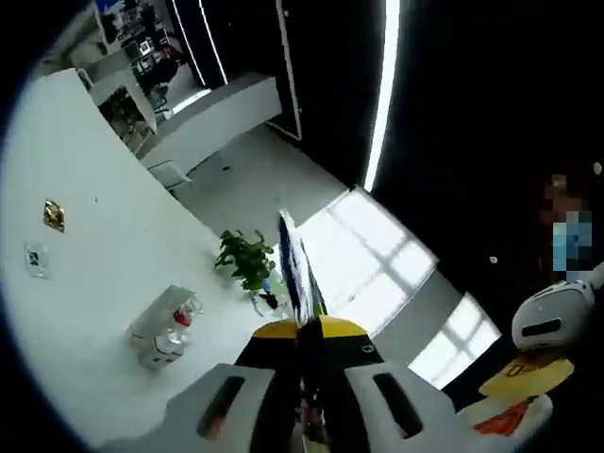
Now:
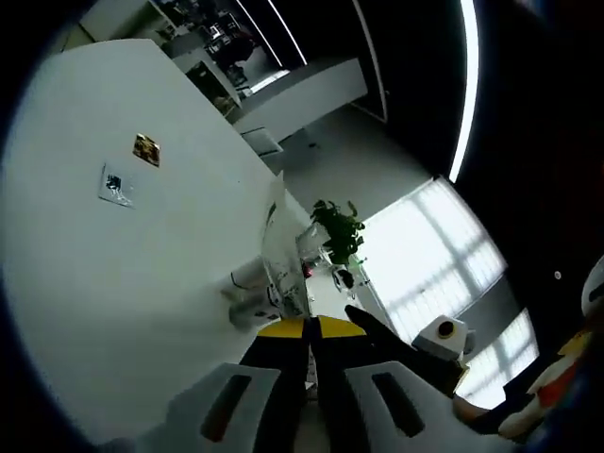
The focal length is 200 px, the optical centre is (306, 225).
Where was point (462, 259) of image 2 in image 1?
[389, 261]
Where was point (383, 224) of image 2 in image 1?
[304, 238]
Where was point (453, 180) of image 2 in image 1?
[369, 190]
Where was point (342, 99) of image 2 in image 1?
[256, 119]
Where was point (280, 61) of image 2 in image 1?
[204, 80]
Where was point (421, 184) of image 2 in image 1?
[337, 196]
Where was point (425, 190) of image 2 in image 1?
[342, 201]
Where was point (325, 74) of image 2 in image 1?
[241, 94]
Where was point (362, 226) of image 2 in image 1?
[272, 251]
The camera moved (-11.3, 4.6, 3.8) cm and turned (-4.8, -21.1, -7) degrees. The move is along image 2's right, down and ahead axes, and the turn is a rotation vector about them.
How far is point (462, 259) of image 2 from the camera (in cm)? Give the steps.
Same point in image 1: (389, 261)
Lens distortion: too large to triangulate
Depth by eye ≈ 195.4 cm
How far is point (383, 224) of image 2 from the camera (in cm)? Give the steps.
Same point in image 1: (304, 238)
Lens distortion: small
Without the rotation = (304, 238) rotated by (4.8, 21.1, 7) degrees = (380, 226)
Shift in x = 380 − 383 = -3 px, too small to triangulate
Depth by eye ≈ 257.6 cm
